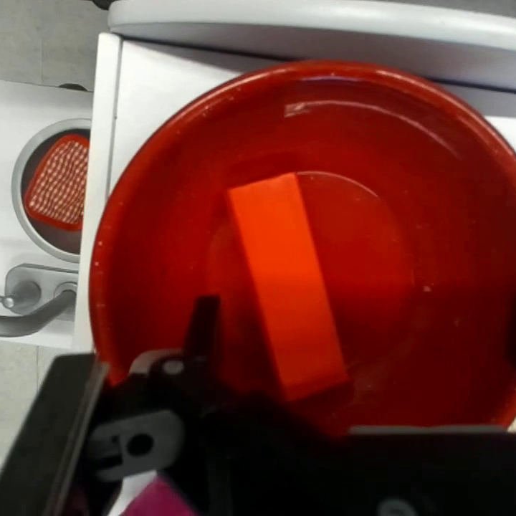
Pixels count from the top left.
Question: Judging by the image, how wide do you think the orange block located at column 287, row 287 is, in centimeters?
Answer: 2.8

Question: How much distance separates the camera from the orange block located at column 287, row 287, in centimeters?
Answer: 21.2

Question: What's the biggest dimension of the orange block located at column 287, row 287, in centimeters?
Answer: 9.0

